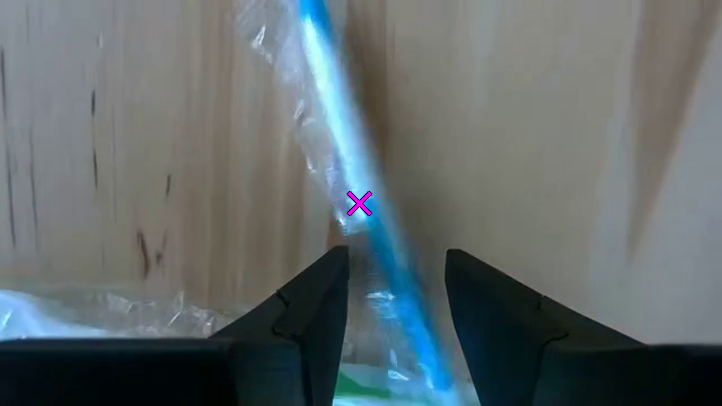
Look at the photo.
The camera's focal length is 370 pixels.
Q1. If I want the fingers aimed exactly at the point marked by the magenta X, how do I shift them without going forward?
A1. 1.1 centimetres to the left; 1.9 centimetres up.

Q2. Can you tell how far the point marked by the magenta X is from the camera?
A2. Approx. 10.8 centimetres.

